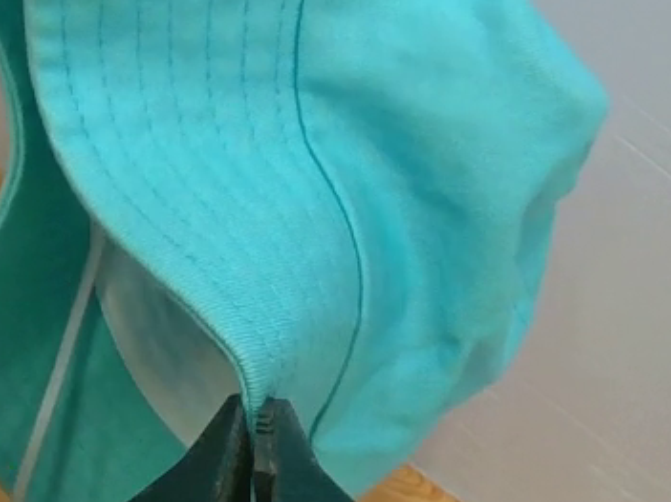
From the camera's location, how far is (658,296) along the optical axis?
369mm

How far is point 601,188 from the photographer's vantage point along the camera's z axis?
0.351m

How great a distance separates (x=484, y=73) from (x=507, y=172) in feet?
0.072

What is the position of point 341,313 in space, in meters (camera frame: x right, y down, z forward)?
(0.001, 0.013, 0.173)

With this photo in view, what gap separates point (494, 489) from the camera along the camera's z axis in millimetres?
473

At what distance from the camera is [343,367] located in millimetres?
175

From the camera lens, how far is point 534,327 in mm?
402

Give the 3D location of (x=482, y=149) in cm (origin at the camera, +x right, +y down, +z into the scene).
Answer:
(3.2, -2.2, 18.4)

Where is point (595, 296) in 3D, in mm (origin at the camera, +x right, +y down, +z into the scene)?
(118, 21, 380)

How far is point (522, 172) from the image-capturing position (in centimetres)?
18.6

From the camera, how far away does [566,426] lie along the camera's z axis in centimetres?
42.8

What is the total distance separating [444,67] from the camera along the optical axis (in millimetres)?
183

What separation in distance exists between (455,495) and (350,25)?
0.370 m

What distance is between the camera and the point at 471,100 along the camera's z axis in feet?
0.602
